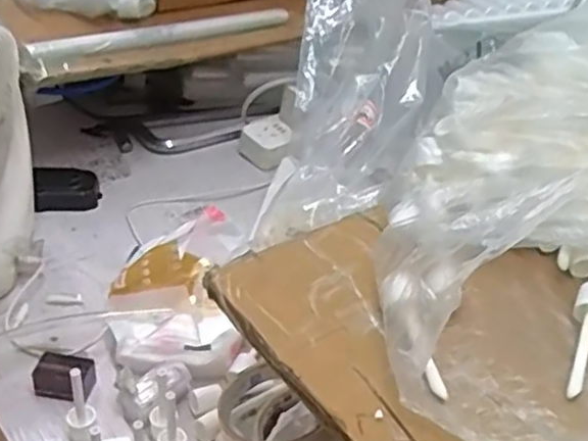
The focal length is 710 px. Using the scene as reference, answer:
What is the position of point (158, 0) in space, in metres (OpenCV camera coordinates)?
(-0.153, -0.250, 0.809)

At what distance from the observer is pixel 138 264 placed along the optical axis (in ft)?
1.86

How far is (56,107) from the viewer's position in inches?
33.91

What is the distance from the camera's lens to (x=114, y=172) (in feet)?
2.50

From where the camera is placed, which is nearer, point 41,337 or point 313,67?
point 41,337

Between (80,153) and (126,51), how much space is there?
0.419 ft

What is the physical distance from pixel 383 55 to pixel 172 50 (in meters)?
0.22

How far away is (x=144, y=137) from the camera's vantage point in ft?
2.68

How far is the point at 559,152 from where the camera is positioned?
40.4 centimetres

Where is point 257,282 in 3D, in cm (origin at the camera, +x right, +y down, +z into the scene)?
(-2.2, 3.8, 42.9)

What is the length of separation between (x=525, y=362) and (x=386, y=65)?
1.243 ft

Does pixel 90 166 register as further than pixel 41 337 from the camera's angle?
Yes

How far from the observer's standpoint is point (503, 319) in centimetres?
41.2

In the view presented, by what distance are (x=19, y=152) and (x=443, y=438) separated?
47.1 centimetres

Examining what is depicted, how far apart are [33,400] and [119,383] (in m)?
0.07

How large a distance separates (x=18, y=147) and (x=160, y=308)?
0.683 feet

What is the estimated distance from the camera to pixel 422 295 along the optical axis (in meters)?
0.35

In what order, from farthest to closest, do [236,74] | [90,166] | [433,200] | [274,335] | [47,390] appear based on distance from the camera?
[236,74] > [90,166] > [47,390] > [433,200] > [274,335]

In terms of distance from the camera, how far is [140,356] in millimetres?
529

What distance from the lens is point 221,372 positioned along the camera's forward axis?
0.54 meters

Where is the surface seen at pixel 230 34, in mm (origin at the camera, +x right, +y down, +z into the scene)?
(-71, -206, 786)

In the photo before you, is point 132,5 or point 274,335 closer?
point 274,335

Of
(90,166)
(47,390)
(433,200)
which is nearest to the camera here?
(433,200)
